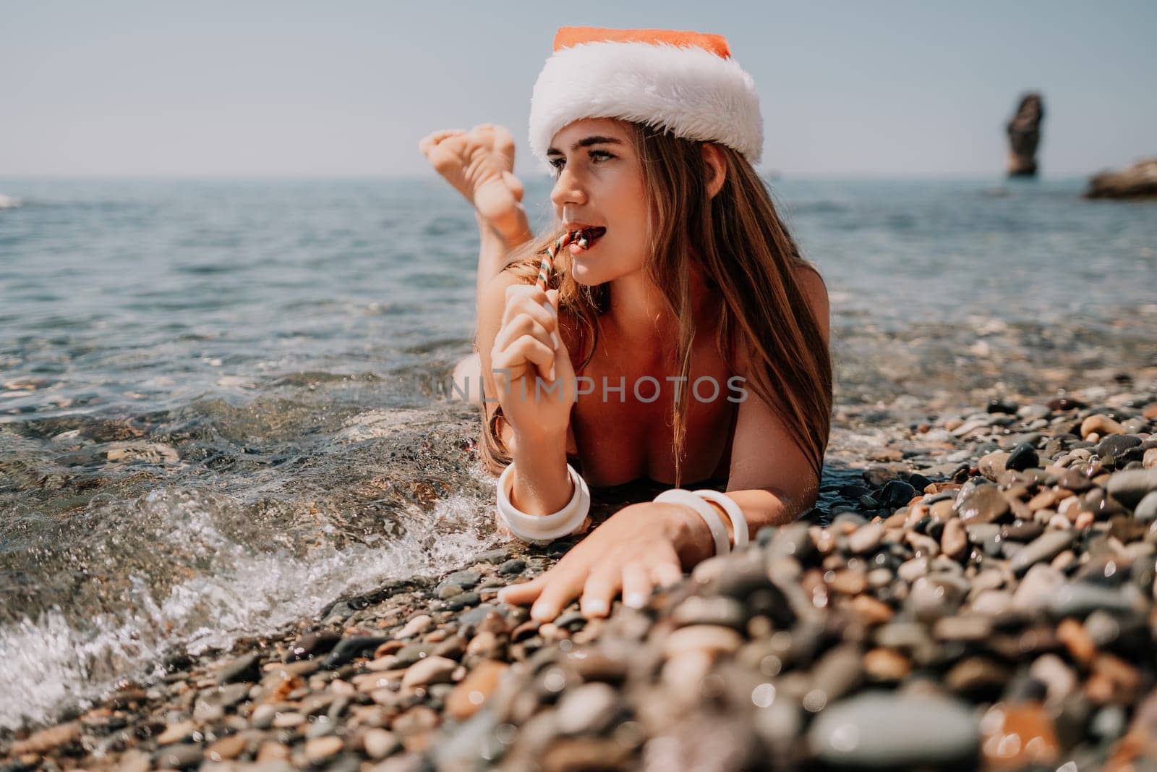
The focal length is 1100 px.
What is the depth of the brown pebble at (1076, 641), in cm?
61.8
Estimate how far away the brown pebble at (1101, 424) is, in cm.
131.7
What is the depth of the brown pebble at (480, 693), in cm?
76.8
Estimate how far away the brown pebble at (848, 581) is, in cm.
74.5
